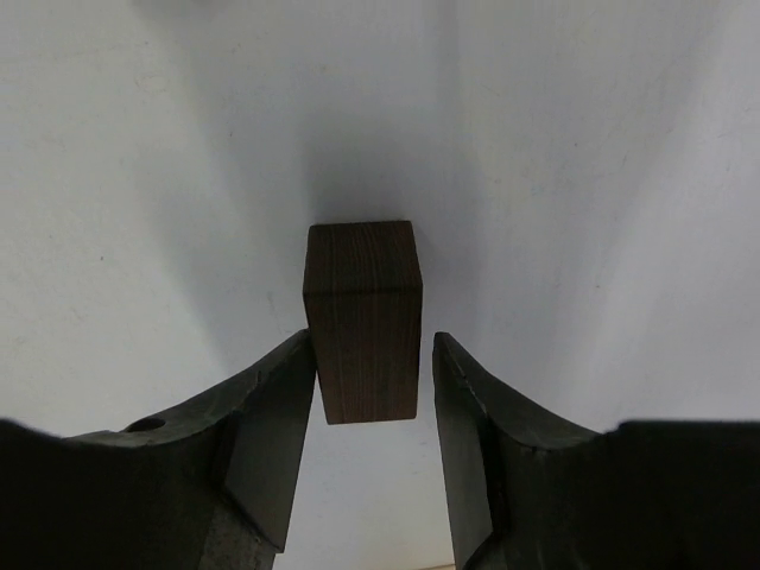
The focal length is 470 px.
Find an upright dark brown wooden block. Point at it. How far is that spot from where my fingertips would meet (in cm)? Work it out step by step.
Where the fingertips would meet: at (372, 340), depth ≈ 14.9 cm
Upright dark brown wooden block: at (365, 318), depth ≈ 11.8 cm
Ahead = object depth − fingertip depth = 11.8 − 14.9 = -3.1 cm
Right of the fingertips ≈ -0.1 cm
Down from the fingertips ≈ -0.9 cm
Straight-line distance = √(ahead² + right² + down²) = √((-3.1)² + (-0.1)² + (-0.9)²) = 3.2 cm
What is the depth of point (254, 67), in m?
0.107
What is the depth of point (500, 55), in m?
0.109
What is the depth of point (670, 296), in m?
0.168
